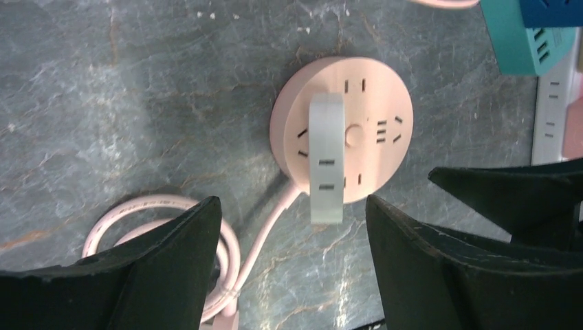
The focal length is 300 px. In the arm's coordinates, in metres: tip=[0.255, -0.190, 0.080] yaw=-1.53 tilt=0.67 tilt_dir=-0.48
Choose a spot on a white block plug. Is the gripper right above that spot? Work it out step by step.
White block plug: at (326, 158)
Spot straight below the gripper: (256, 163)
Error right in the image: about 0.013 m
Error up in the image: about 0.023 m
Image right, in the arm's axes = (cos(yaw), sin(yaw)) = (cos(-1.53), sin(-1.53)) = (0.041, -0.999)
Image up, in the arm's axes = (-sin(yaw), cos(yaw)) = (0.999, 0.041)
Move = error right * image right + error up * image up = 0.013 * (0.041, -0.999) + 0.023 * (0.999, 0.041) = (0.024, -0.012) m
Target = tip + move = (0.255, -0.190) + (0.024, -0.012) = (0.279, -0.202) m
Length of the move = sqrt(0.024^2 + (-0.012)^2) = 0.027 m
Lined up (within 0.02 m)? 0.027 >= 0.02, so no
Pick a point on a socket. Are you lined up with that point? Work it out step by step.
Socket: at (364, 90)
Spot straight below the gripper: (256, 163)
Error right in the image: about 0.066 m
Error up in the image: about 0.050 m
Image right, in the arm's axes = (cos(yaw), sin(yaw)) = (cos(-1.53), sin(-1.53)) = (0.041, -0.999)
Image up, in the arm's axes = (-sin(yaw), cos(yaw)) = (0.999, 0.041)
Move = error right * image right + error up * image up = 0.066 * (0.041, -0.999) + 0.050 * (0.999, 0.041) = (0.053, -0.064) m
Target = tip + move = (0.255, -0.190) + (0.053, -0.064) = (0.308, -0.254) m
Length of the move = sqrt(0.053^2 + (-0.064)^2) = 0.083 m
Lined up (within 0.02 m)? 0.083 >= 0.02, so no
